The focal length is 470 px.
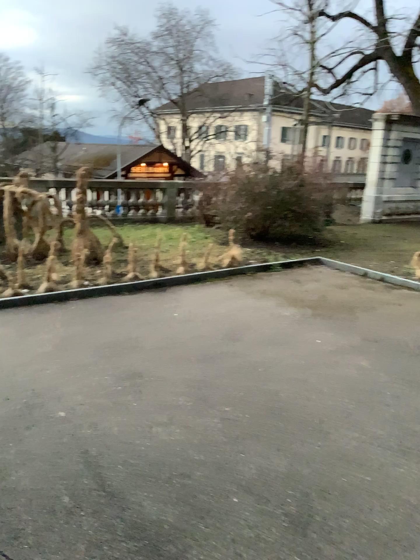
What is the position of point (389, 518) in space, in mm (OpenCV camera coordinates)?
(804, 1091, 2076)

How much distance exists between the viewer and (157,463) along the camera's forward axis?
237 centimetres

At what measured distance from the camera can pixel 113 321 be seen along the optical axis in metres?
4.35

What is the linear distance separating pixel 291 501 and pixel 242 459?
1.18ft

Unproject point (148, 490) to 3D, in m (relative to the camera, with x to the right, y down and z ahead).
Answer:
(-0.28, 1.02, 2.19)

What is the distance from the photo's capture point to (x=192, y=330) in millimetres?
4211

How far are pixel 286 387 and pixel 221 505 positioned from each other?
4.08ft

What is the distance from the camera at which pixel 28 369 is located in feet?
10.9

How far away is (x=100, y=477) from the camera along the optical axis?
226cm

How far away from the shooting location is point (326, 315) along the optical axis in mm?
4738

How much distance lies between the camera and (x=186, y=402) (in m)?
2.97

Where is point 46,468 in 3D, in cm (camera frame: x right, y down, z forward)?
(-81, 96, 230)

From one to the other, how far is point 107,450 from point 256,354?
1605 millimetres

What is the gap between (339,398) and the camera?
10.2 ft

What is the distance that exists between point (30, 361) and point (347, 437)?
2287mm

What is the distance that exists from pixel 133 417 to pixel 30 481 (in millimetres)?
709

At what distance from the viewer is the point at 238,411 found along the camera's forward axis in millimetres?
2898

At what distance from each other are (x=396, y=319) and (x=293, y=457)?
2654 millimetres
